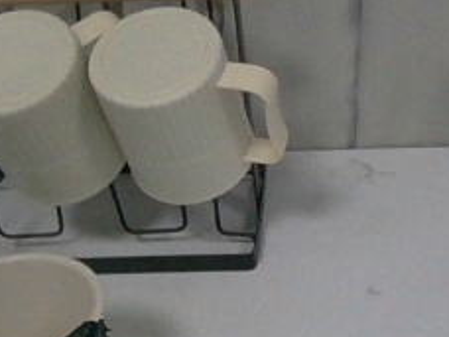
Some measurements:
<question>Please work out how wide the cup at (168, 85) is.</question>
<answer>About 87 mm.</answer>
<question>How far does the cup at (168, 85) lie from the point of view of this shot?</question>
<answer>About 415 mm.</answer>
